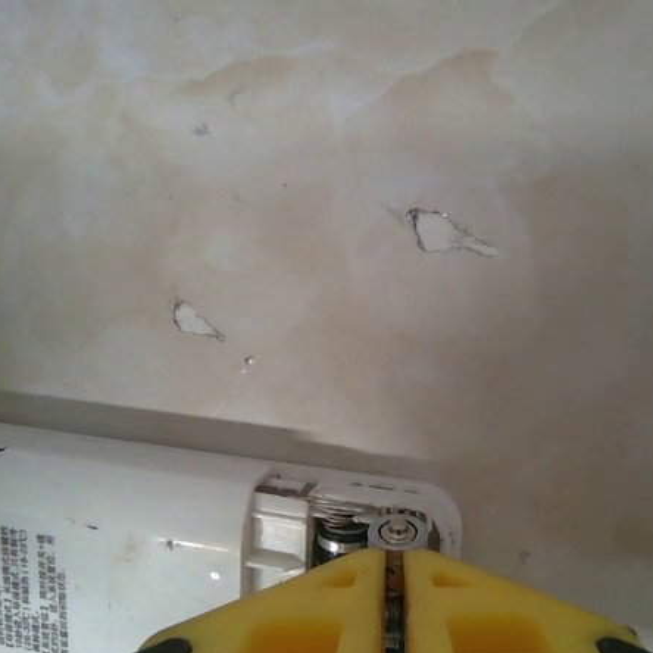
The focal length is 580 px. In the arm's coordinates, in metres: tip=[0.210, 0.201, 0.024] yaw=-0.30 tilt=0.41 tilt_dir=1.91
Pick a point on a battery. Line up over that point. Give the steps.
Battery: at (394, 534)
Spot straight below the gripper: (418, 533)
Gap right in the picture ≈ -0.002 m
Gap up in the picture ≈ 0.006 m
Picture right, in the arm's axes = (cos(yaw), sin(yaw)) = (cos(-0.30), sin(-0.30)) = (0.955, -0.296)
Picture up, in the arm's axes = (-sin(yaw), cos(yaw)) = (0.296, 0.955)
Move = gap right * picture right + gap up * picture up = -0.002 * (0.955, -0.296) + 0.006 * (0.296, 0.955) = (0.000, 0.006) m
Goal = tip + move = (0.210, 0.201) + (0.000, 0.006) = (0.210, 0.207) m
Distance to move = sqrt(0.000^2 + 0.006^2) = 0.006 m
Lined up before moving (within 0.02 m)? 0.006 < 0.02, so yes
